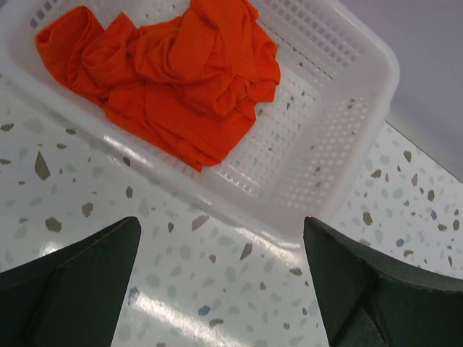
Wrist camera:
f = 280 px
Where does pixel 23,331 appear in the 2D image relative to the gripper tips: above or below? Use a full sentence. Pixel 23,331 appears below the gripper tips in the 2D image.
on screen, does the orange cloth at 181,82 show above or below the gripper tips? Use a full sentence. The orange cloth at 181,82 appears above the gripper tips in the picture.
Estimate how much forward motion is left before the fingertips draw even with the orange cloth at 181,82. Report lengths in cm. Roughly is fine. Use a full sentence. Looking down the gripper's axis, the fingertips are behind the orange cloth at 181,82 by 19 cm.
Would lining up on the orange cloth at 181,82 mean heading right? nope
